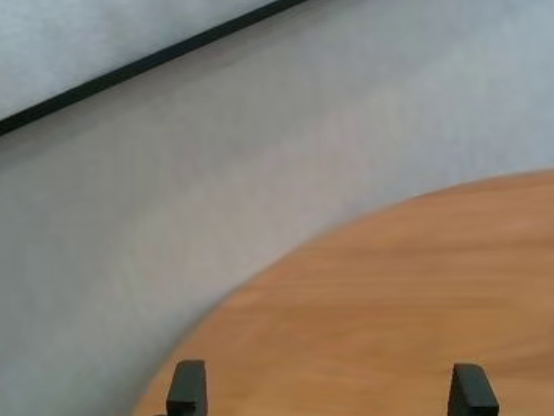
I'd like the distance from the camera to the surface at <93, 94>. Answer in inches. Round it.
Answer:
about 20 in
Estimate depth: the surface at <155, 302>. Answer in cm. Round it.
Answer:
about 59 cm
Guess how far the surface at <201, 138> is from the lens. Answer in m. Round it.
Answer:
about 0.59 m
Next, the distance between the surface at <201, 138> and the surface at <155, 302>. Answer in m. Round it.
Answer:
about 0.16 m
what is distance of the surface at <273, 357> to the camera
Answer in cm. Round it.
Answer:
about 51 cm
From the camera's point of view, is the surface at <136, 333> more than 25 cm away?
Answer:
yes
